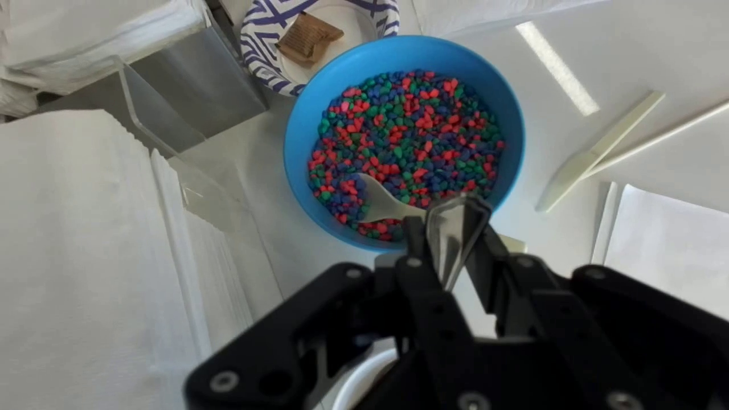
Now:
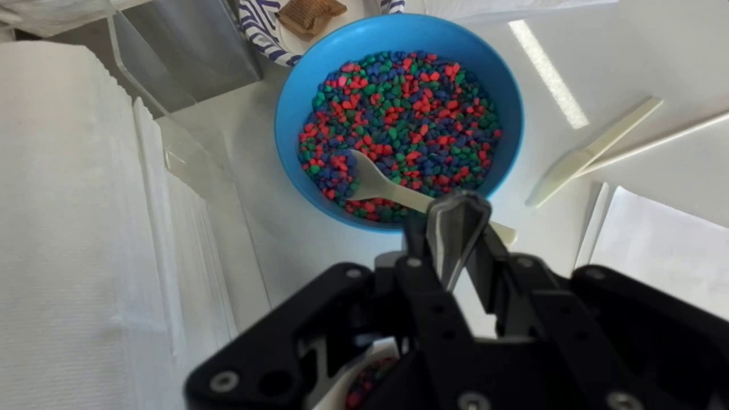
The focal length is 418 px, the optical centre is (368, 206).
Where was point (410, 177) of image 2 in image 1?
[418, 195]
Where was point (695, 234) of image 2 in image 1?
[709, 227]
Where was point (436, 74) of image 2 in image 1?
[435, 91]
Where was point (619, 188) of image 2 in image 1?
[628, 186]
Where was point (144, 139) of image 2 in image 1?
[163, 187]
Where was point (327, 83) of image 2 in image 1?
[331, 110]
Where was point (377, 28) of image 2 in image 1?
[374, 52]
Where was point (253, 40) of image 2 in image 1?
[256, 73]
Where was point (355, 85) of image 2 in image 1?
[358, 108]
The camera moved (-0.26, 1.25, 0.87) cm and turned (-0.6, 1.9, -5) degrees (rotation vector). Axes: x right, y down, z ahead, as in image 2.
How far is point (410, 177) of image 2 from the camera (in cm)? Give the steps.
In image 1: (418, 195)
Lens distortion: small
Corrected for the turn = (418, 195) rotated by (0.6, -1.9, 5) degrees = (405, 194)
Disparity in y = 194 − 177 = 17 px
Pixels from centre = 194 − 206 = -12 px
Depth = (focal length × move down − pixels from centre × move ahead) ÷ disparity = (418 × 1.25 − (-12) × 0.87) ÷ 17 = (522.5 − (-10.44)) ÷ 17 = 532.94 ÷ 17 = 31.3 cm
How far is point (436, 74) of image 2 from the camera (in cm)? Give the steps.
In image 1: (435, 91)
Lens distortion: small
Corrected for the turn = (435, 91) rotated by (0.6, -1.9, 5) degrees = (431, 93)
Disparity in y = 93 − 74 = 19 px
Pixels from centre = 93 − 206 = -113 px
Depth = (focal length × move down − pixels from centre × move ahead) ÷ disparity = (418 × 1.25 − (-113) × 0.87) ÷ 19 = (522.5 − (-98.31)) ÷ 19 = 620.81 ÷ 19 = 32.7 cm
